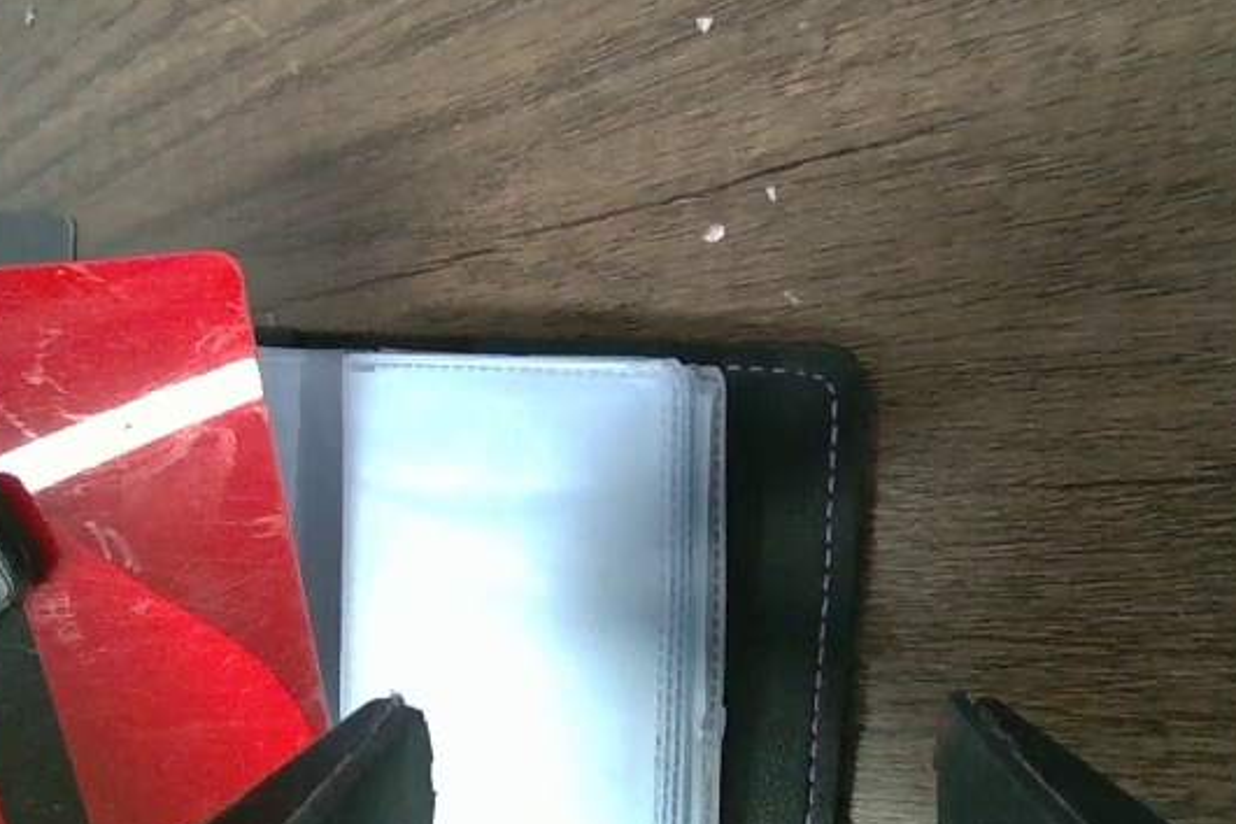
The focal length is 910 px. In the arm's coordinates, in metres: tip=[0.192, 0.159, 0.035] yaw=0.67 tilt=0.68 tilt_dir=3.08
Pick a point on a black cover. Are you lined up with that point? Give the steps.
Black cover: pixel (799, 399)
Spot straight below the gripper: (761, 708)
Gap right in the image ≈ 0.004 m
Gap up in the image ≈ 0.038 m
Image right, in the arm's axes = (cos(yaw), sin(yaw)) = (cos(0.67), sin(0.67)) = (0.784, 0.621)
Image up, in the arm's axes = (-sin(yaw), cos(yaw)) = (-0.621, 0.784)
Move = gap right × image right + gap up × image up = 0.004 × (0.784, 0.621) + 0.038 × (-0.621, 0.784) = (-0.020, 0.032) m
New position = tip + move = (0.192, 0.159) + (-0.020, 0.032) = (0.172, 0.191) m
Distance to move = √((-0.020)² + 0.032²) = 0.038 m
Lined up (within 0.02 m)? 0.038 ≥ 0.02, so no
